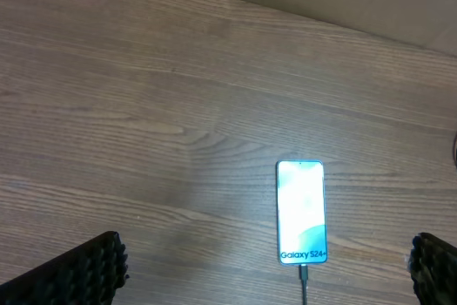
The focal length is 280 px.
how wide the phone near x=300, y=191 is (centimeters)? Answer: About 7.5 cm.
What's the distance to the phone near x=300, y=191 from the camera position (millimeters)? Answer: Somewhere near 446 mm.
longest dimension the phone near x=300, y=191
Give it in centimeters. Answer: 15.6 cm or so.
